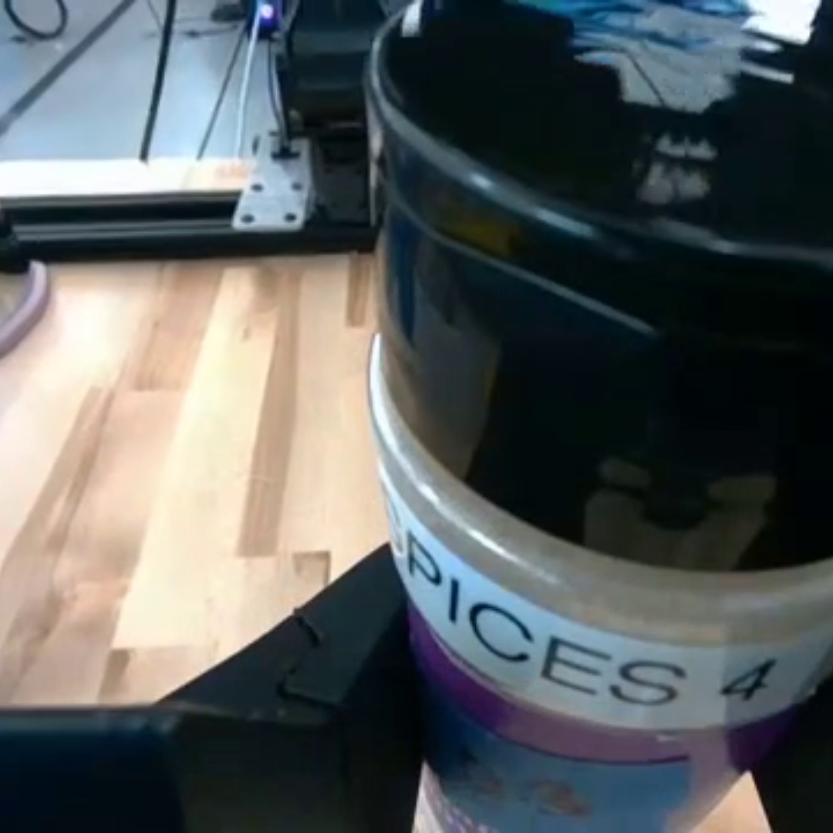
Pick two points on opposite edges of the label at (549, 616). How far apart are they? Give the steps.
Real size ≈ 3.8 cm
Edge pixels: (398, 568), (803, 697)
Size in the image = √((803 − 398)² + (697 − 568)²) = 425 px
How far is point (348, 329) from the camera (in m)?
0.481
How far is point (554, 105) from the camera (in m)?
0.051
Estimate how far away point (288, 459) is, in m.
0.392
